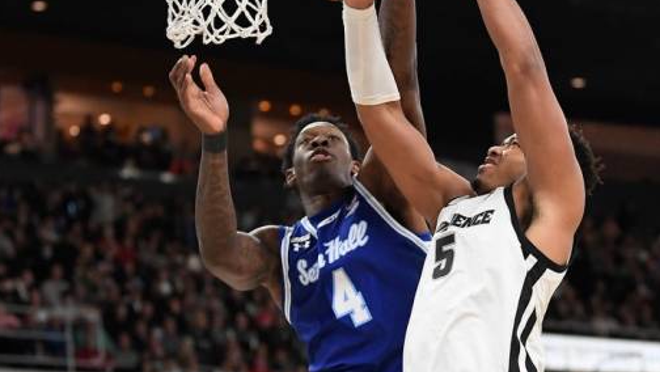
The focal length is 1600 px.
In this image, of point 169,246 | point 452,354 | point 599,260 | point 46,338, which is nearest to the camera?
point 452,354

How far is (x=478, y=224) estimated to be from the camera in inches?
186

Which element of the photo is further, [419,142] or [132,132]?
[132,132]

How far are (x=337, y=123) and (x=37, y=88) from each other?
22.3m

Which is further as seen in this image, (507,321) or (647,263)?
(647,263)

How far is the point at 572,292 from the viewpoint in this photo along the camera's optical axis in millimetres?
23931

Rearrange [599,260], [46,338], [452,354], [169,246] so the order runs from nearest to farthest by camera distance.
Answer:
[452,354] → [46,338] → [169,246] → [599,260]

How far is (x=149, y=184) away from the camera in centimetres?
2509

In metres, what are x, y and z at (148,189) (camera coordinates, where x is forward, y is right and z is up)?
(25.02, -2.83, -0.05)

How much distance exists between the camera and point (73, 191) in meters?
22.5

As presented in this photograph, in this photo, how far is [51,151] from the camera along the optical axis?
2602 centimetres

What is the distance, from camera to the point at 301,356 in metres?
19.4

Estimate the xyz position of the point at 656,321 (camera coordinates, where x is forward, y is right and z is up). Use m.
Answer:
(23.91, 4.88, -2.02)

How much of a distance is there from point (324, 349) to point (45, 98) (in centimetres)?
2277

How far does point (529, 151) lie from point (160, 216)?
18469 mm

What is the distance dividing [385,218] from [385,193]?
0.12m

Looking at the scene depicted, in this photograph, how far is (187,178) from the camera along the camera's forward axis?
25.8 metres

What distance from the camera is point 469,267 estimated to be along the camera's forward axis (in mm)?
4632

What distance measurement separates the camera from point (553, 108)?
4651mm

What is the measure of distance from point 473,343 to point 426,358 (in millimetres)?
155

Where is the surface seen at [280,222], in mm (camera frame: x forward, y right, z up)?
(25433, -779, -571)

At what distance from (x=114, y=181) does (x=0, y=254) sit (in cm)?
563

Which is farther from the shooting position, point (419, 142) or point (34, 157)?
point (34, 157)
